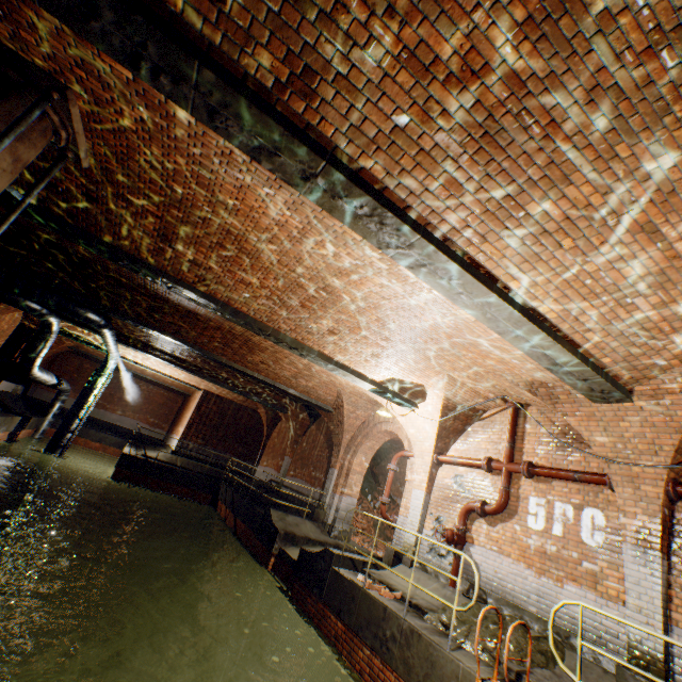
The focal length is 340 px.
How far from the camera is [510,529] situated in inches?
286

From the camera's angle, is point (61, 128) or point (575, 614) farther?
point (575, 614)

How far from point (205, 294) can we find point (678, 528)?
925cm

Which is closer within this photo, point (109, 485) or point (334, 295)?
point (334, 295)

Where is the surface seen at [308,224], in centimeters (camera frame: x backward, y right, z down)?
(-460, -44, -157)

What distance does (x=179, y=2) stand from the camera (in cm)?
259

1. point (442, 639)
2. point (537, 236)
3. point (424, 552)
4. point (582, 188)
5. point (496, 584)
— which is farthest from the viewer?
point (424, 552)

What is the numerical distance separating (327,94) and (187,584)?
760 inches

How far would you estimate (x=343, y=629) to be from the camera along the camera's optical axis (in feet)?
22.5

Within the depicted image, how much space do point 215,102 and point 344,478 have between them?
12688mm

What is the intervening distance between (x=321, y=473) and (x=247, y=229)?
39.3 ft

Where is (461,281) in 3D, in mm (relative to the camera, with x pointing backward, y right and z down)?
(-4184, 1484, -726)

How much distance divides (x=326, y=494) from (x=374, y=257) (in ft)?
36.9

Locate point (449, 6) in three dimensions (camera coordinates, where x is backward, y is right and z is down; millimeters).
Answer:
(-2328, 738, -2281)

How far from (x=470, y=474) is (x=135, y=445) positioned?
71.9 feet

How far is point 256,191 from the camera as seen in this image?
4.37m

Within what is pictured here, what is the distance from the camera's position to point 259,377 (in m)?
12.7

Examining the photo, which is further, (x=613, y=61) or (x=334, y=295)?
(x=334, y=295)

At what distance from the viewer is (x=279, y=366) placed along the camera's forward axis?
466 inches

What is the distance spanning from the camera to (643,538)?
5359 mm

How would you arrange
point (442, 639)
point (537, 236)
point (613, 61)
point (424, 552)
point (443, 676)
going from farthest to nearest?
1. point (424, 552)
2. point (442, 639)
3. point (443, 676)
4. point (537, 236)
5. point (613, 61)

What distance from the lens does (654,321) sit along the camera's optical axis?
4258mm

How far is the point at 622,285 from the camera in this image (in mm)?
3912
